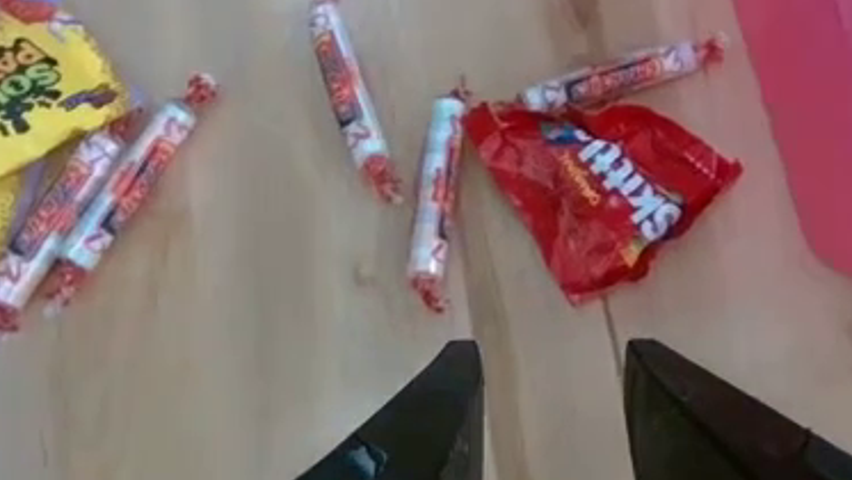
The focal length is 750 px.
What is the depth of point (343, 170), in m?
0.258
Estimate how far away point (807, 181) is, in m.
0.260
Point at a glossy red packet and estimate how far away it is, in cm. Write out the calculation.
Position in the image: (608, 177)
Endpoints: (521, 215), (672, 121)
Apparent size = sqrt((672 - 521)^2 + (215 - 121)^2) = 178 px
Real size: about 5.9 cm
Depth = focal length * real size / apparent size = 750 * 5.9 / 178 = 24.9 cm
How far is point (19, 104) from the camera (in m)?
0.240
